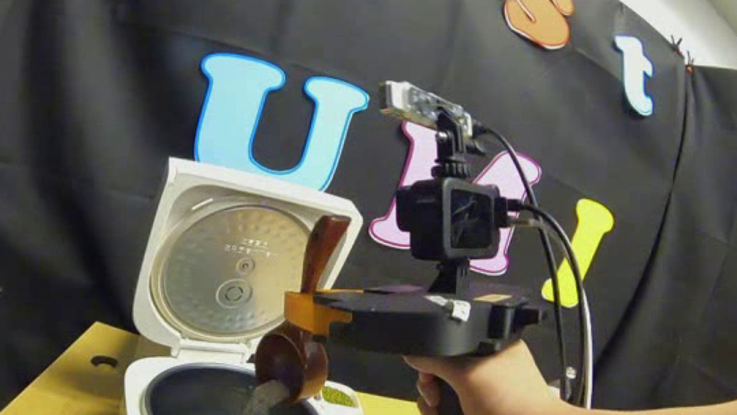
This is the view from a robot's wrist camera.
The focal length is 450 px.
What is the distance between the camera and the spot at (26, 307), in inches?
About 26 inches from the camera.
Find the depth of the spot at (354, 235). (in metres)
It's about 0.51 metres away.
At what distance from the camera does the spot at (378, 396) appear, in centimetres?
The camera is 86 centimetres from the spot at (378, 396).
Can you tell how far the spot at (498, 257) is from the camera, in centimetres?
Roughly 96 centimetres from the viewpoint.
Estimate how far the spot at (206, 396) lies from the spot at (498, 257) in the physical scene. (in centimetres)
Straight line: 71 centimetres.
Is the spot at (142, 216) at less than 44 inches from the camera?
Yes.
